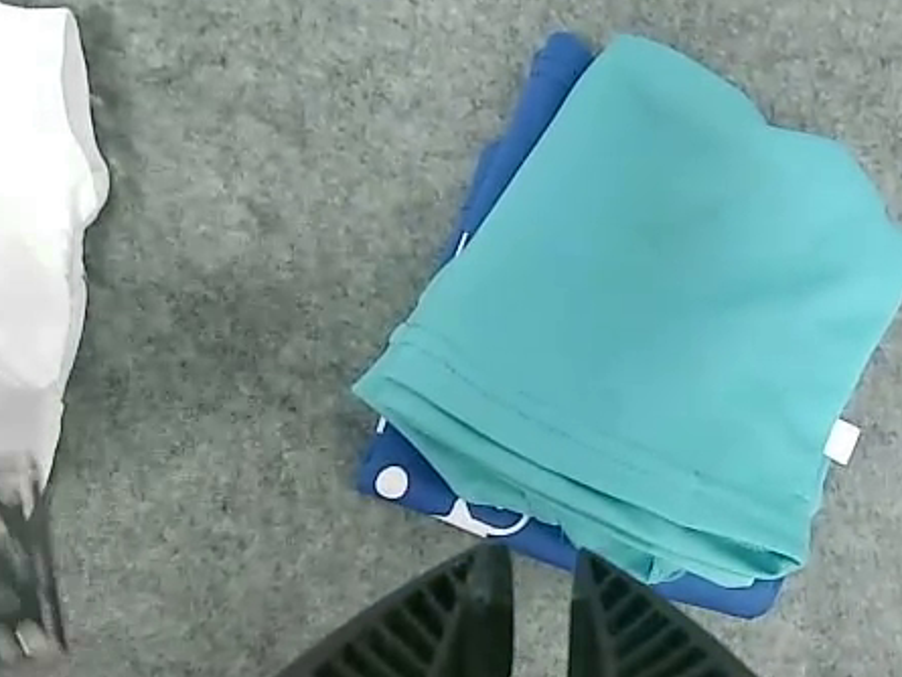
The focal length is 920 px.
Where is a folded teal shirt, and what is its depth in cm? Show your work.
Location: (667, 343)
Opposite edges: (544, 559), (736, 88)
Apparent size = √((736 - 544)² + (559 - 88)²) = 509 px
True size ≈ 17.1 cm
Distance from the camera = focal length × true size / apparent size = 920 × 17.1 / 509 = 30.9 cm
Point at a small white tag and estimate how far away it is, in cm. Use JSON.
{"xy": [840, 442], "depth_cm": 30.9}
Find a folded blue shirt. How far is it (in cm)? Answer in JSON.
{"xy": [408, 473], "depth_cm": 28.9}
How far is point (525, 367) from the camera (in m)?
0.279
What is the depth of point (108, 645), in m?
0.273
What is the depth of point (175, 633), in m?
0.279
